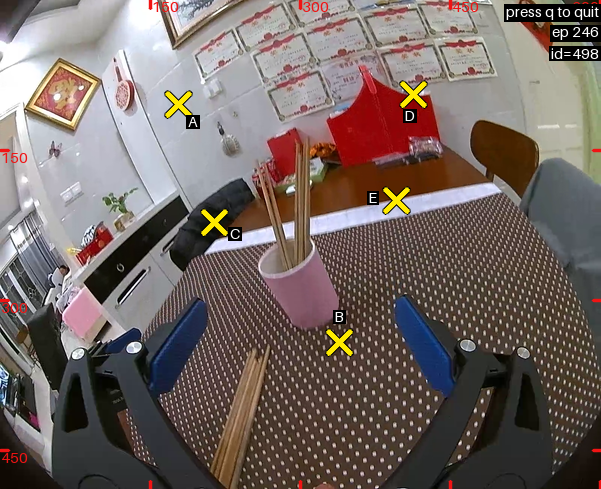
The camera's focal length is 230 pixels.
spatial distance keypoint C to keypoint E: 25.2 in
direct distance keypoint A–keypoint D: 47.0 in
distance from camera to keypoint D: 24.9 in
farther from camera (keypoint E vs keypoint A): keypoint A
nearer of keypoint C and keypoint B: keypoint B
